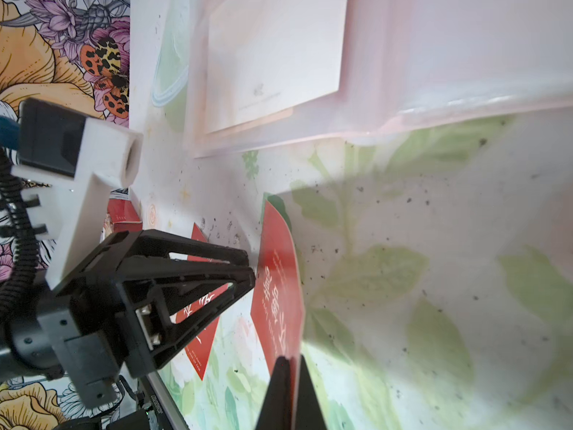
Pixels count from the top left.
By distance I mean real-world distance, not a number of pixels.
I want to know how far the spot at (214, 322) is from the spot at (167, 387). 20.1 cm
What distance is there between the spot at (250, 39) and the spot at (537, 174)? 17.1 cm
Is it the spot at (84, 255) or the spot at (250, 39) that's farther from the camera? the spot at (250, 39)
